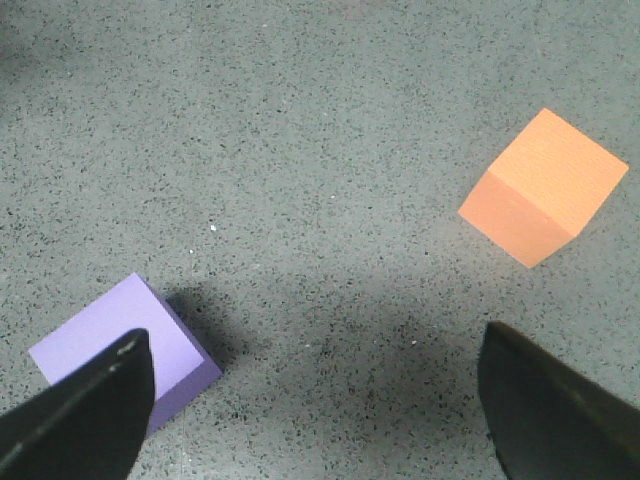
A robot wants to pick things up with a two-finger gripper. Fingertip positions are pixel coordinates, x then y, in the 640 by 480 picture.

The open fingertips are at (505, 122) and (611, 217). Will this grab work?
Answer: Yes

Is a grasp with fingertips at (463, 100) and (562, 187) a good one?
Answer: No

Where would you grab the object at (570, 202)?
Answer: [[482, 151], [592, 233]]

